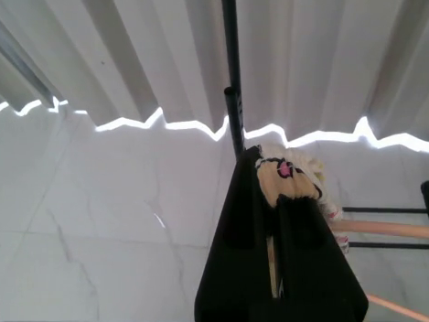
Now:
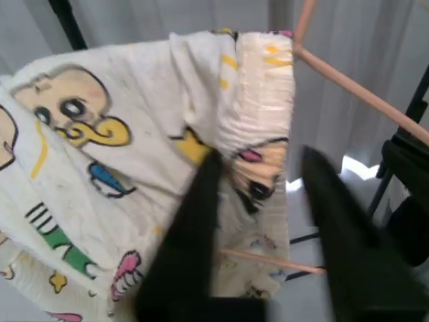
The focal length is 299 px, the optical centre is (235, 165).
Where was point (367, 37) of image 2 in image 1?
out of view
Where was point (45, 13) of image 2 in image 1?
out of view
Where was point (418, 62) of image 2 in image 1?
out of view
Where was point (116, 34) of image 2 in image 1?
out of view
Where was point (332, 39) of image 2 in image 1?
out of view
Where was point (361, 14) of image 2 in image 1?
out of view
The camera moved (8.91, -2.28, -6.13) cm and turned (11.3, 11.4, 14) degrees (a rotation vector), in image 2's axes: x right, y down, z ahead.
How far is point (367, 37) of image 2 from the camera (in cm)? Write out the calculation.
Match in image 1: out of view, so can't triangulate
Depth ≈ 101.3 cm
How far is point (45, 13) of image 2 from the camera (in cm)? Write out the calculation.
Match in image 1: out of view, so can't triangulate
Depth ≈ 77.1 cm
